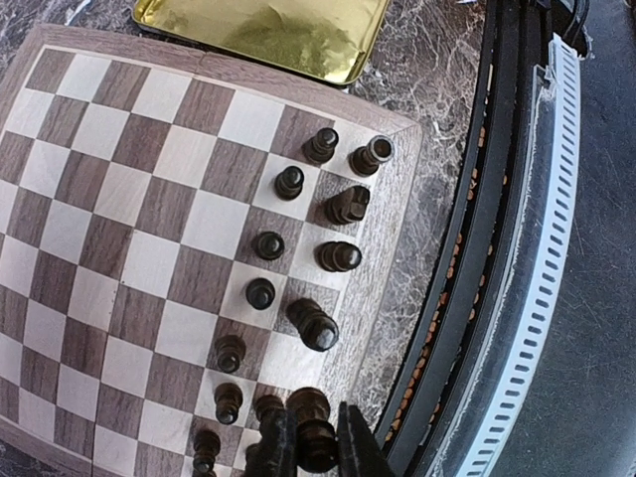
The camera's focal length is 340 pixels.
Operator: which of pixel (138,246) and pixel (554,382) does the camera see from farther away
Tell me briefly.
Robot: Probably pixel (554,382).
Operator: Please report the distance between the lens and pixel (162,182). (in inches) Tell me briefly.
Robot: The depth is 6.7 in.
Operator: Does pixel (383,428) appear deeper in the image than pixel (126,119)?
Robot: yes
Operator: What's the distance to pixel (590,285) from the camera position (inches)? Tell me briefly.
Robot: About 9.4 in from the camera.
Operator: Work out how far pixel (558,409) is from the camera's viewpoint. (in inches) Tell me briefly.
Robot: Pixel (558,409) sits about 9.0 in away.
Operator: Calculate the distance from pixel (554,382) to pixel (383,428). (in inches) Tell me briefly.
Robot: The distance is about 6.5 in.
